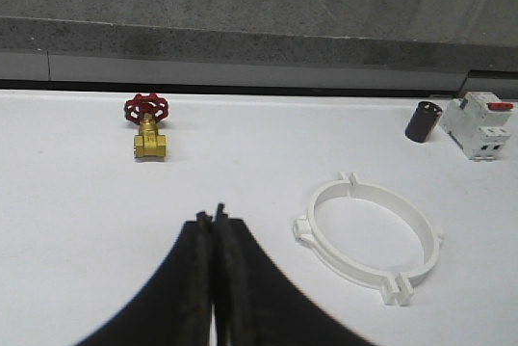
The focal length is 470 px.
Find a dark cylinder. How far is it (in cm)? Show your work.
Position in the image: (427, 115)
Edges: (414, 139), (433, 103)
Size in the image = sqrt((433 - 414)**2 + (139 - 103)**2) = 41 px
Real size ~ 5.1 cm
Distance = focal length * real size / size in the image = 470 * 5.1 / 41 = 58.5 cm
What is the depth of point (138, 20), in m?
0.568
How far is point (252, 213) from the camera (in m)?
0.482
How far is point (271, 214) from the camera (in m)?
0.486
